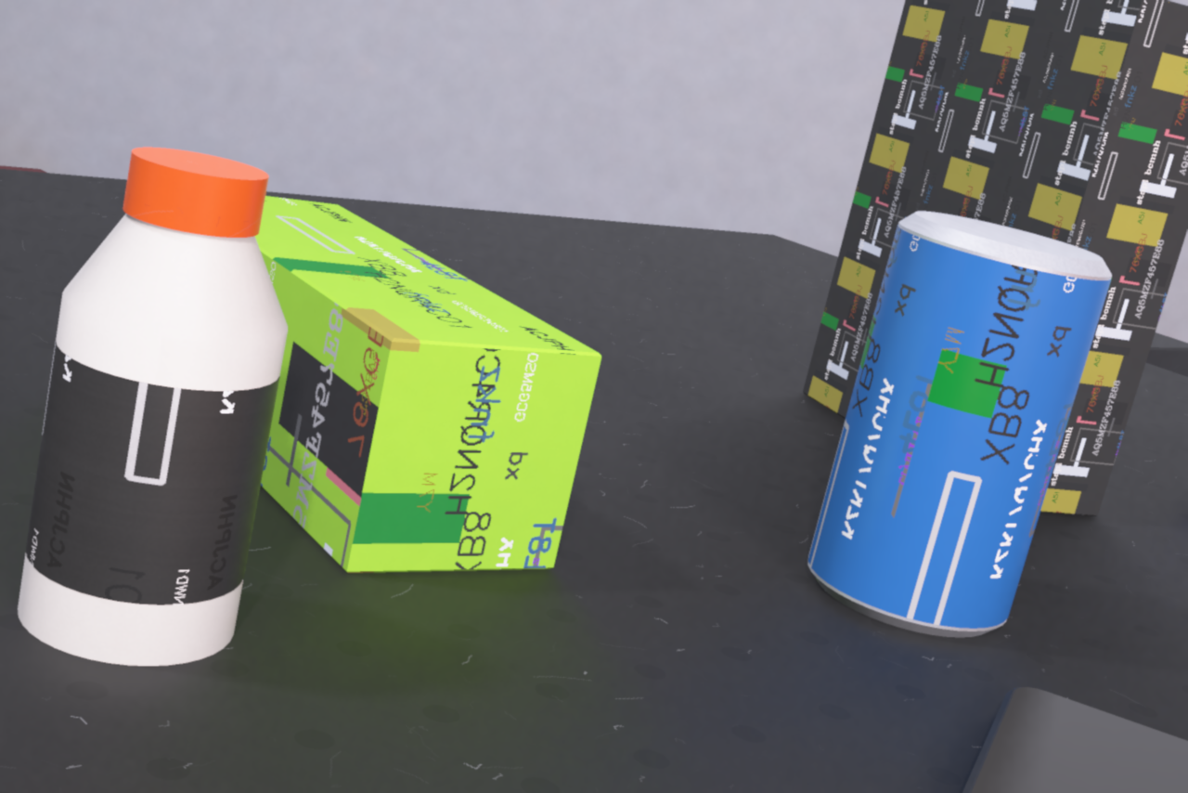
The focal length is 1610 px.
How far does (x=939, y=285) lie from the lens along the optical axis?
47.3cm

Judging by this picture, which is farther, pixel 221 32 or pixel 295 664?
pixel 221 32

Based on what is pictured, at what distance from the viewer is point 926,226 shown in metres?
0.481

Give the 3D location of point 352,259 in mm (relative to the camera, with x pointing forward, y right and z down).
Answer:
(513, -77, -44)

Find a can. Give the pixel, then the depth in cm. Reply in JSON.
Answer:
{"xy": [955, 422], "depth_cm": 47.6}

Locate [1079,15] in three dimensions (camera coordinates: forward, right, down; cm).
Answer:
(63.7, 19.3, -15.1)

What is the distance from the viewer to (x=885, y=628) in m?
0.493

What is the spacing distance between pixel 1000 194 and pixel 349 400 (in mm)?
340

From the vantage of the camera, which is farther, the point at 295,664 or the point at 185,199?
the point at 295,664

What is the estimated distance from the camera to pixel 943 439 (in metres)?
0.478

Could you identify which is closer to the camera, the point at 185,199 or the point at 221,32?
the point at 185,199

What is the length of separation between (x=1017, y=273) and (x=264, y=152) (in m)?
3.220

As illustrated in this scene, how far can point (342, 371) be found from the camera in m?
0.447

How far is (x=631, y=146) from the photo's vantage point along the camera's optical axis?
3402 mm

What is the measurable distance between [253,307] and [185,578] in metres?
0.063

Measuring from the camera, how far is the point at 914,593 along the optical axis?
489mm

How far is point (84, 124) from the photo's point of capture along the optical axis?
3582 millimetres

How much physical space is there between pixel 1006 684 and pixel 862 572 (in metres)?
0.055
